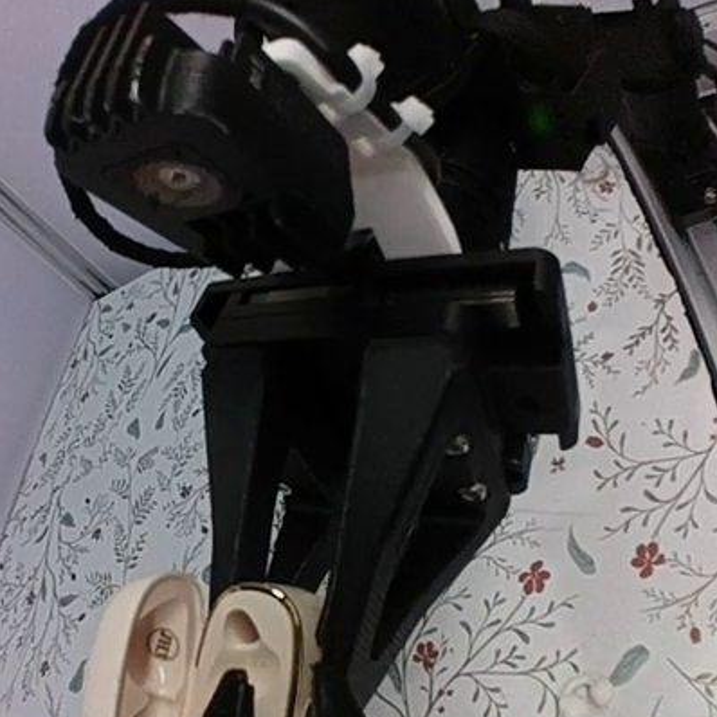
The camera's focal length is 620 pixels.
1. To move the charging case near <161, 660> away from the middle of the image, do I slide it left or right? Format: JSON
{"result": "left"}
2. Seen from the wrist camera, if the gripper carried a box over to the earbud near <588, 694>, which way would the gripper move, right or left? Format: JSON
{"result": "right"}
